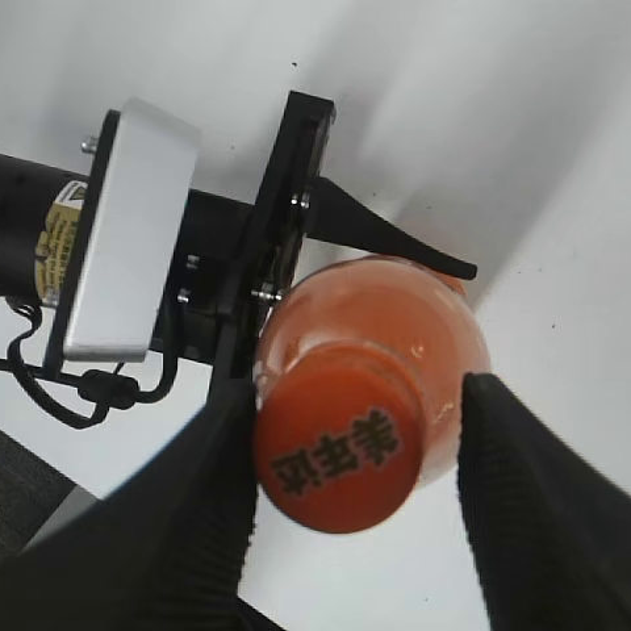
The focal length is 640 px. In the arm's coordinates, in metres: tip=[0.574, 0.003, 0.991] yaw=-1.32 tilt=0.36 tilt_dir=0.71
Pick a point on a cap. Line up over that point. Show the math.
Cap: at (337, 454)
Going straight down, the gripper lands at: (359, 426)
Error right in the image ≈ -0.001 m
Error up in the image ≈ 0.001 m
Image right, in the arm's axes = (cos(yaw), sin(yaw)) = (cos(-1.32), sin(-1.32)) = (0.248, -0.969)
Image up, in the arm's axes = (-sin(yaw), cos(yaw)) = (0.969, 0.248)
Move = error right × image right + error up × image up = -0.001 × (0.248, -0.969) + 0.001 × (0.969, 0.248) = (0.001, 0.001) m
Target = tip + move = (0.574, 0.003) + (0.001, 0.001) = (0.575, 0.004) m
Distance to move = √(0.001² + 0.001²) = 0.001 m
Lined up before moving (within 0.02 m)? 0.001 < 0.02, so yes
